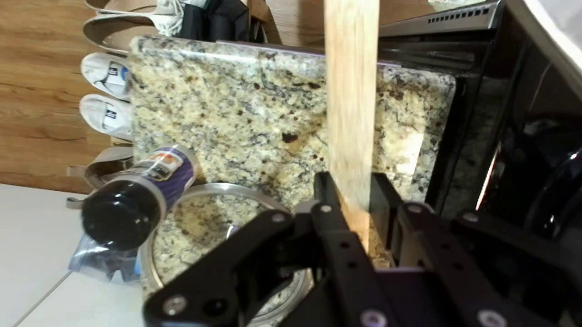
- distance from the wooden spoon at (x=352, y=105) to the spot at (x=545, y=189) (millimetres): 191
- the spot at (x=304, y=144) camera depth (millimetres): 302
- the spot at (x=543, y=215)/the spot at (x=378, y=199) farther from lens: spot at (x=543, y=215)
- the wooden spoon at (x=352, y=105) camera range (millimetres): 152
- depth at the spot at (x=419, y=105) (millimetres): 285
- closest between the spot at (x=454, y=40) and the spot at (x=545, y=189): spot at (x=545, y=189)
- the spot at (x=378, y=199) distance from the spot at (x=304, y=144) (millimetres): 150
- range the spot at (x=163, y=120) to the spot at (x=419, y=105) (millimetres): 226
